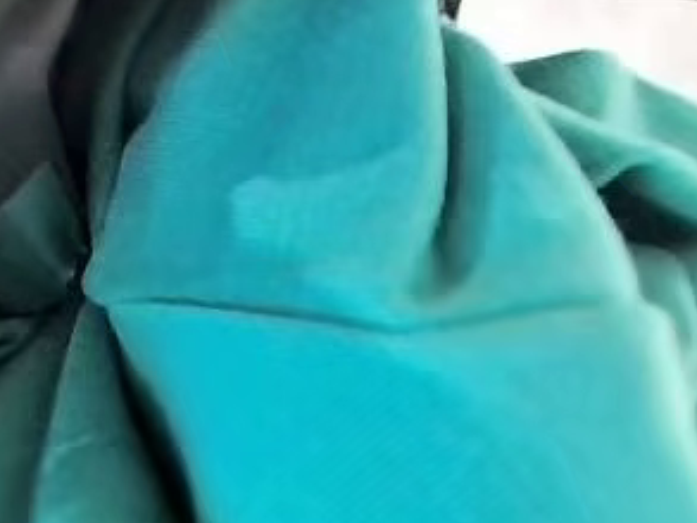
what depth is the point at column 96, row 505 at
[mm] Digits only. 62
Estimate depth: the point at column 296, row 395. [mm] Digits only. 65
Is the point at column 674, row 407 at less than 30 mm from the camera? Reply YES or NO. NO
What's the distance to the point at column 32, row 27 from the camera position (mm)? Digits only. 59
